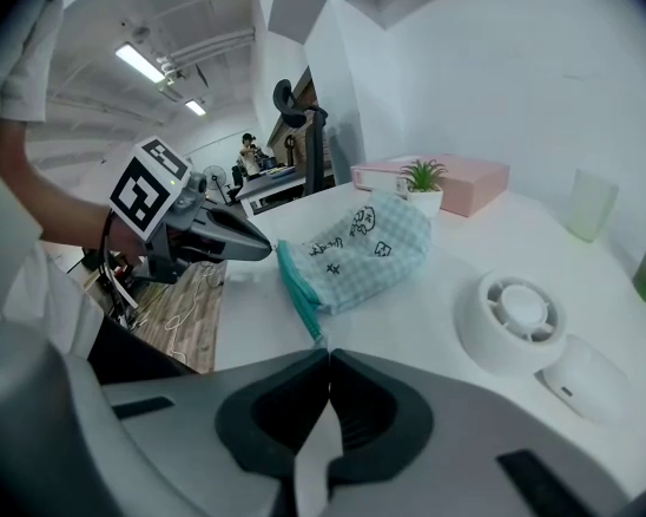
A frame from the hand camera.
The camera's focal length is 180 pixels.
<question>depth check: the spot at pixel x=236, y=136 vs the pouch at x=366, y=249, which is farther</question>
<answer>The spot at pixel x=236, y=136</answer>
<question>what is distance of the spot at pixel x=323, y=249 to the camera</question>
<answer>20 cm</answer>
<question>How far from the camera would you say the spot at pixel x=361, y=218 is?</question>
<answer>20 cm</answer>
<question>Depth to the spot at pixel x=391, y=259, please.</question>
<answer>17 cm</answer>
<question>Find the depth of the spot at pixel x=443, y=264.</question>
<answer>17 cm</answer>
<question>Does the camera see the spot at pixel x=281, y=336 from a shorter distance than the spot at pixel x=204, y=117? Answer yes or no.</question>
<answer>Yes</answer>
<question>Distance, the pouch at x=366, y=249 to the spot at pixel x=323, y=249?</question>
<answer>5 cm</answer>
